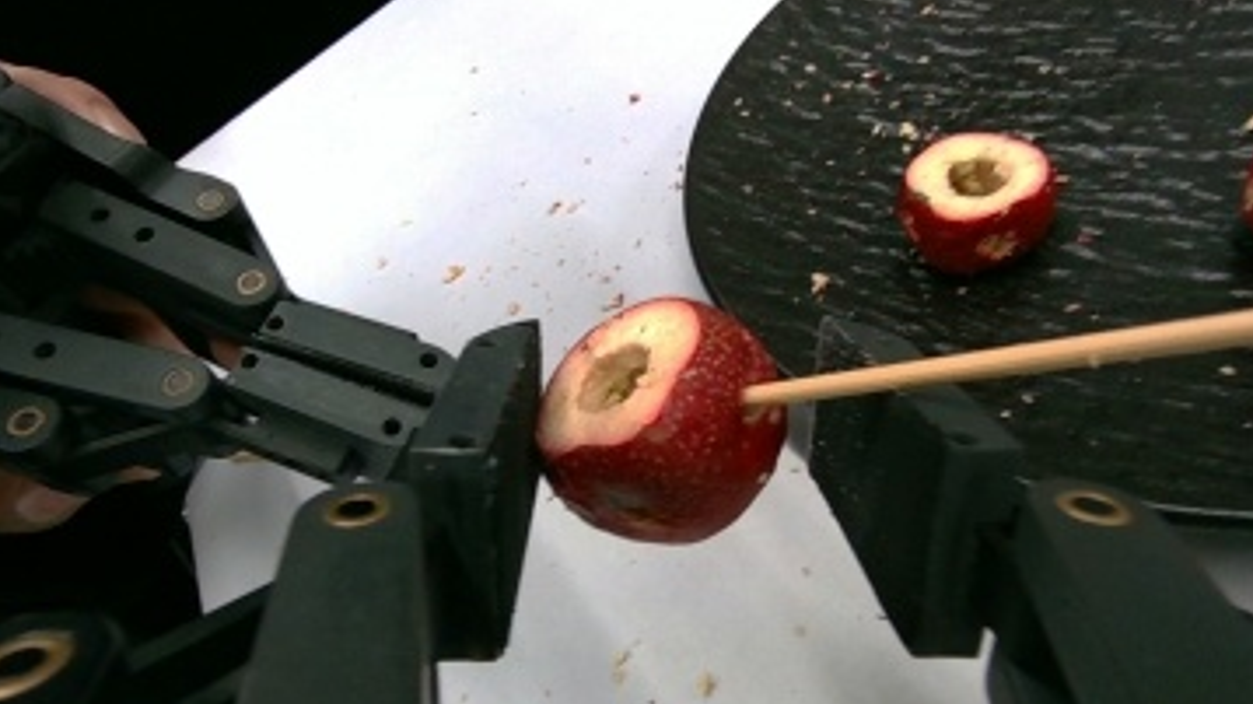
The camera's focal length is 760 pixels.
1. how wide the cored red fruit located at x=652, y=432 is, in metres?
0.027 m, roughly.
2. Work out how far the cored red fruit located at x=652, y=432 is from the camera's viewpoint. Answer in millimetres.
82 mm or so.
